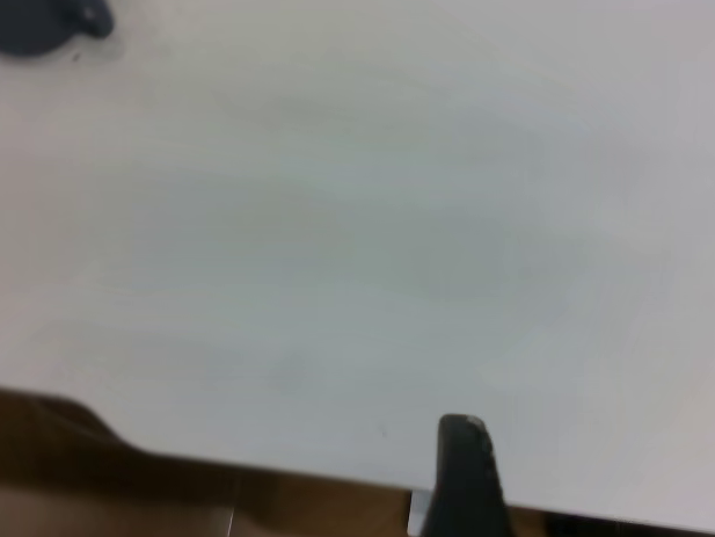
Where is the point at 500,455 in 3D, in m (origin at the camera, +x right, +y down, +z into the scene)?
(0.088, 0.116, 0.440)

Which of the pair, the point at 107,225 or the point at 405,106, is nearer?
the point at 107,225

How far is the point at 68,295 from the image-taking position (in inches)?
18.37

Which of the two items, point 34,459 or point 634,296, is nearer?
point 634,296

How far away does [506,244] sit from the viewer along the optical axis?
1.610 ft

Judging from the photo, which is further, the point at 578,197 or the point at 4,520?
the point at 4,520

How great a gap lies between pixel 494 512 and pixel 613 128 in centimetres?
48.4

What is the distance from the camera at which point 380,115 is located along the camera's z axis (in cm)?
52.3

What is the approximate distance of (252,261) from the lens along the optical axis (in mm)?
480

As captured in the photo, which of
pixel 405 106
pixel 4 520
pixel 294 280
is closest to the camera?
pixel 294 280

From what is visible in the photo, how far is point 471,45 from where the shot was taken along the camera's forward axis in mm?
547

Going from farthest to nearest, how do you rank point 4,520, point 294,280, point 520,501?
point 4,520
point 294,280
point 520,501

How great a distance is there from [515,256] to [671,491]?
174mm

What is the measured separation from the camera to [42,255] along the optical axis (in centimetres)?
47.5

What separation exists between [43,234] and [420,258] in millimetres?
257

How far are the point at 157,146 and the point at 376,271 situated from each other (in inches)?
7.20

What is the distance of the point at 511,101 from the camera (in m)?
0.531

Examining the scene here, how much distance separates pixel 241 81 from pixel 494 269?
0.233 m

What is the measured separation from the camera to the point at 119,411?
441mm

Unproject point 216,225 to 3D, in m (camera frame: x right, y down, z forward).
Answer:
(-0.098, -0.030, 0.488)

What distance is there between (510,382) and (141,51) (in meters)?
0.361

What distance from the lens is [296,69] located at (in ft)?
1.754

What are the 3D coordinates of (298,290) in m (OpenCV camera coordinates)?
(-0.040, 0.015, 0.473)
